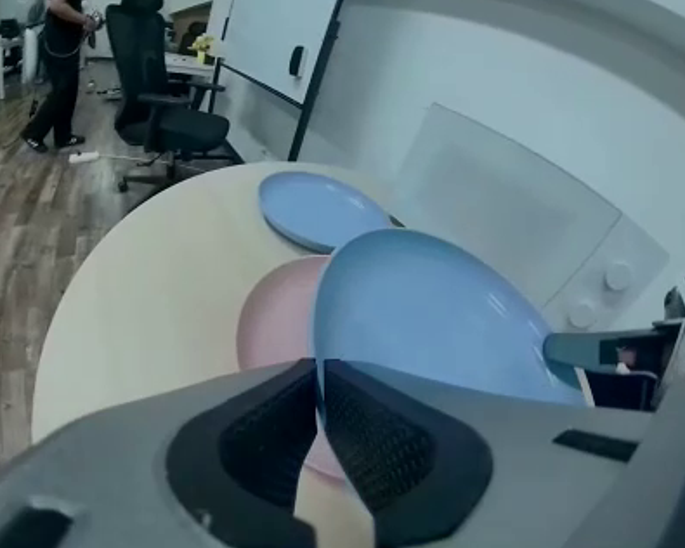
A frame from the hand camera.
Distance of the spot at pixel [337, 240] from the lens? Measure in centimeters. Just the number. 42.4
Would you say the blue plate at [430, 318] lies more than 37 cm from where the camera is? No.
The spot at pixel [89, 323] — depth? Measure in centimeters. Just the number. 18.7
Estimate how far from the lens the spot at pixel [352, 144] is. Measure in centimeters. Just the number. 108.3
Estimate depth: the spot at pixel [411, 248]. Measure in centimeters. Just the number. 20.9
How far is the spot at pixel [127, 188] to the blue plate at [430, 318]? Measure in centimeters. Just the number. 187.0
